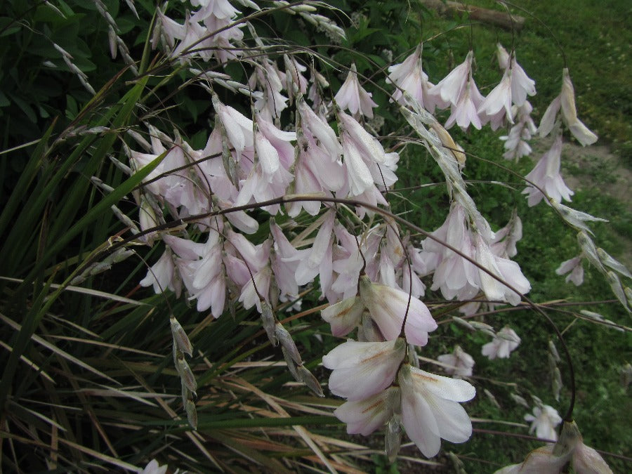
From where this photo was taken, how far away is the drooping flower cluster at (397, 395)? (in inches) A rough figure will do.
Around 10 in.
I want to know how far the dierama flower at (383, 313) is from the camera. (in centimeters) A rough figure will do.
I'd say 28 cm.
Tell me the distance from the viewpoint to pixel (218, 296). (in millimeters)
It's 342 mm away.
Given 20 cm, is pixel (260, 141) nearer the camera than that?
no
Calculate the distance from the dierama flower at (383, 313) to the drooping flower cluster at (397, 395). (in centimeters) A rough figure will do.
Roughly 3 cm in a straight line.
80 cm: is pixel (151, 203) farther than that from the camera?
no
